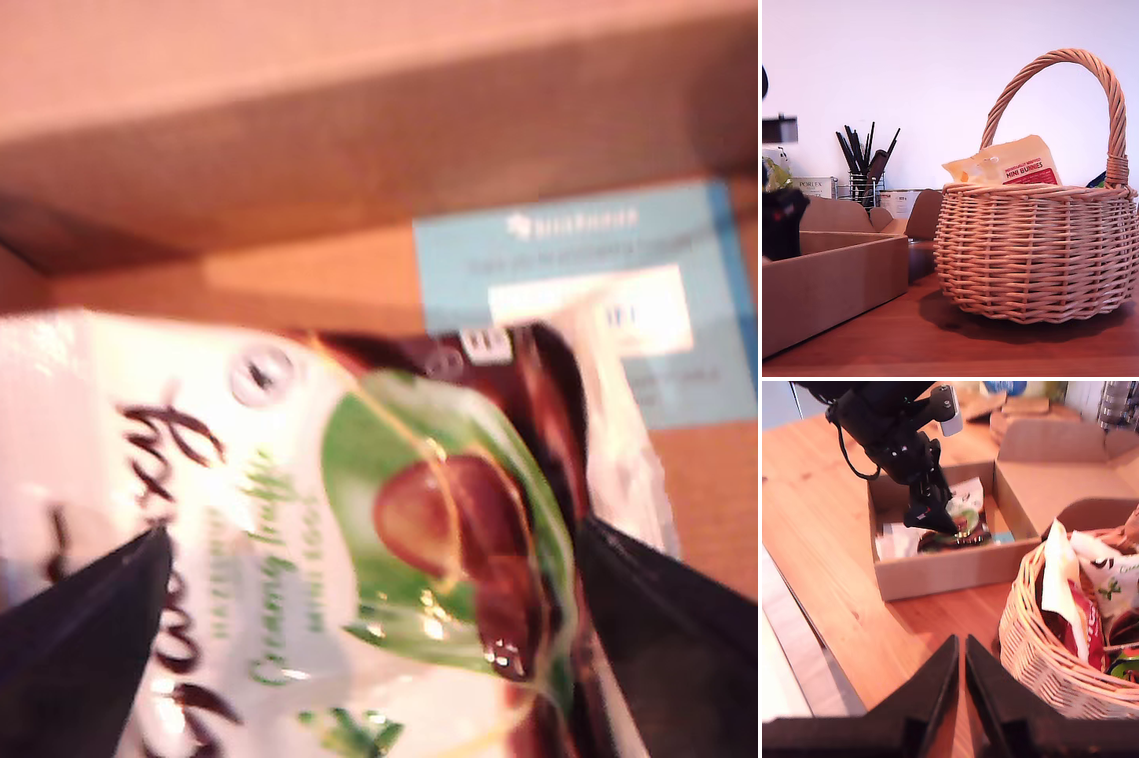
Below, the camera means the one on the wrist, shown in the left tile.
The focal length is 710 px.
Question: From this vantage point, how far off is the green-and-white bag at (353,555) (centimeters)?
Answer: Around 14.0 centimeters.

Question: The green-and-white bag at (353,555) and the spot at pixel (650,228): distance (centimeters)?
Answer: Around 11.3 centimeters.

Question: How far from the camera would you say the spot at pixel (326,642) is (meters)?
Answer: Around 0.138 meters.

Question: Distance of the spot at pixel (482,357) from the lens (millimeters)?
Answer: Around 153 millimeters.

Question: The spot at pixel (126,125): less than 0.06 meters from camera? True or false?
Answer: False.

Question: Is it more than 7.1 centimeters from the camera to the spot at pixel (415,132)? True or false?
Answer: True.

